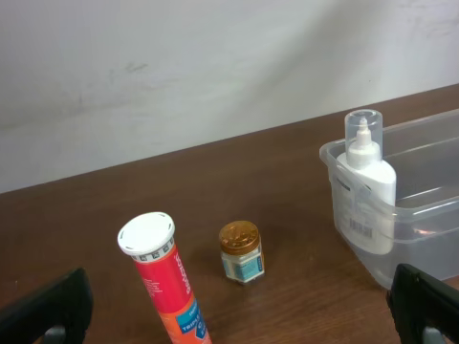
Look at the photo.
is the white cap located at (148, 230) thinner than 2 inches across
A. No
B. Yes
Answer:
B
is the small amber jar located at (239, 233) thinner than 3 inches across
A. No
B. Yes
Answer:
B
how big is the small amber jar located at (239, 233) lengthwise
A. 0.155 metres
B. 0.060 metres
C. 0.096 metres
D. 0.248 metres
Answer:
B
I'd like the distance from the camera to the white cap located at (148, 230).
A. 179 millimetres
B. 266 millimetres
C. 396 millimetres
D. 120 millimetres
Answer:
A
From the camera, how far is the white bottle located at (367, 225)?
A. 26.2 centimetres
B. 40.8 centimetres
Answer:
A
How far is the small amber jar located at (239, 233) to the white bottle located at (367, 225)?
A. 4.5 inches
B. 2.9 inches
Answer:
A
